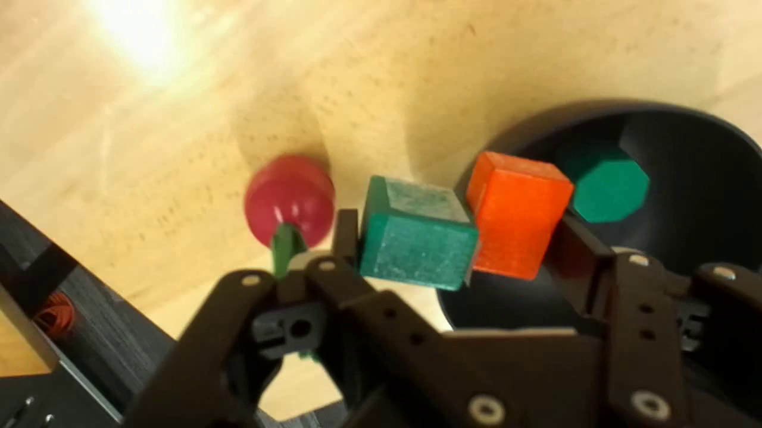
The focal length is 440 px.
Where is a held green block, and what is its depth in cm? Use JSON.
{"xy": [419, 246], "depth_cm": 14.4}
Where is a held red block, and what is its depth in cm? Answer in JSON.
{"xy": [517, 217], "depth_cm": 15.0}
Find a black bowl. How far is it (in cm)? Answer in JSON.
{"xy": [702, 172], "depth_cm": 22.9}
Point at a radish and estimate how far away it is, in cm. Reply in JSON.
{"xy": [292, 197], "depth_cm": 22.6}
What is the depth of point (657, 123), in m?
0.227
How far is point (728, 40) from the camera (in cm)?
22.9
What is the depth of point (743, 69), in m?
0.237
